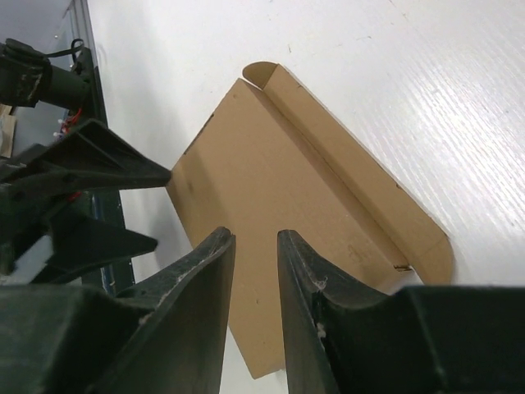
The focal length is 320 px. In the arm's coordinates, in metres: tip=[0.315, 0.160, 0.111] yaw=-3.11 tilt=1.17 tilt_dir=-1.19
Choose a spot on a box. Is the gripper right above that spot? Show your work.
Box: pixel (271, 166)
Where the gripper would land: (325, 239)
Gap right in the image ≈ -0.043 m
Gap up in the image ≈ 0.055 m
Image right, in the arm's axes = (cos(yaw), sin(yaw)) = (cos(-3.11), sin(-3.11)) = (-1.000, -0.032)
Image up, in the arm's axes = (-sin(yaw), cos(yaw)) = (0.032, -1.000)
Move = gap right × image right + gap up × image up = -0.043 × (-1.000, -0.032) + 0.055 × (0.032, -1.000) = (0.045, -0.054) m
New position = tip + move = (0.315, 0.160) + (0.045, -0.054) = (0.360, 0.106) m
Length of the move = √(0.045² + (-0.054)²) = 0.070 m
Lined up (within 0.02 m)? 0.070 ≥ 0.02, so no
